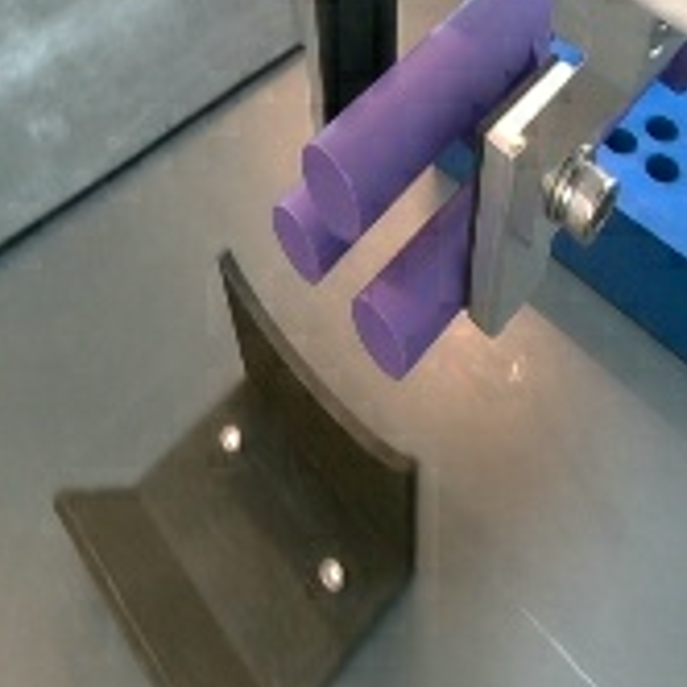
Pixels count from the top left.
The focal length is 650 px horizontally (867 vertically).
depth reading for the fixture at [250, 573] = 29.7cm
camera depth of the spot at [544, 370] = 34.4cm
the spot at [643, 366] distance from the spot at [320, 300] = 18.3cm
depth of the spot at [320, 300] = 37.9cm
shallower of the spot at [349, 163] and the spot at [391, 540] = the spot at [349, 163]
the spot at [229, 80] depth estimate = 47.0cm
the spot at [2, 473] z distance from camera = 34.1cm
